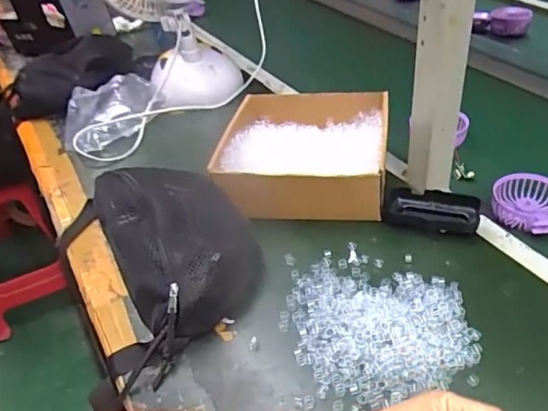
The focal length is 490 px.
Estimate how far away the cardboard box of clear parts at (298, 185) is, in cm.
63.9
